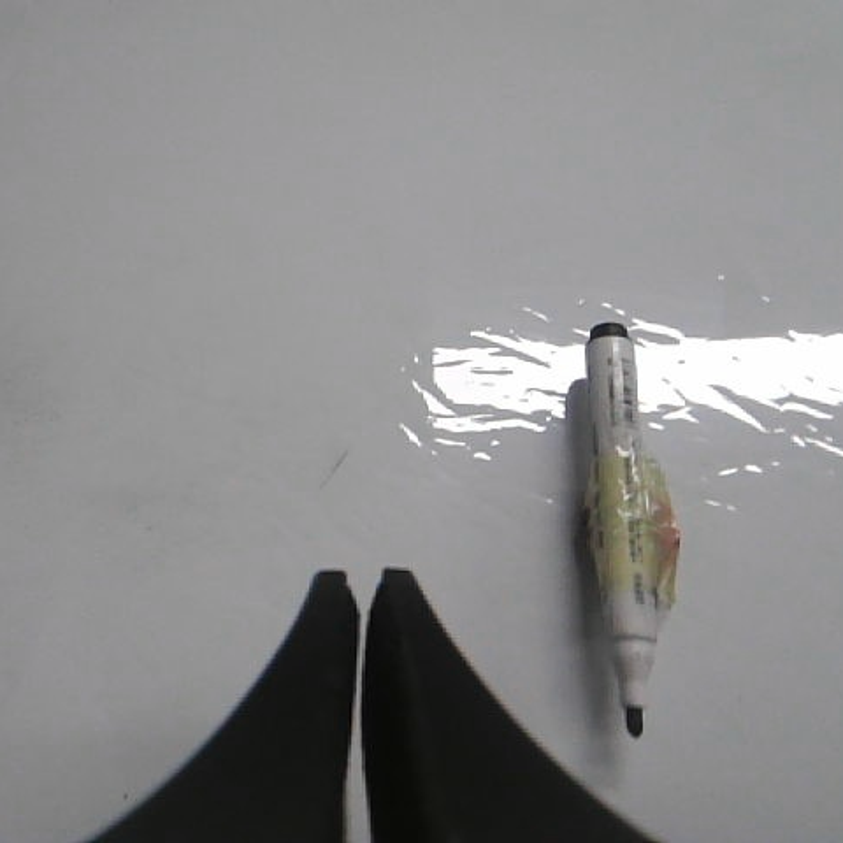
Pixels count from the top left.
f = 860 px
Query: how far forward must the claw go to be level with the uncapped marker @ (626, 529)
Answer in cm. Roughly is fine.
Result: approx. 13 cm
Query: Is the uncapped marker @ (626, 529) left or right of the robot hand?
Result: right
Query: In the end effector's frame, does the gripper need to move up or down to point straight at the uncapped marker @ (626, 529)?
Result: down
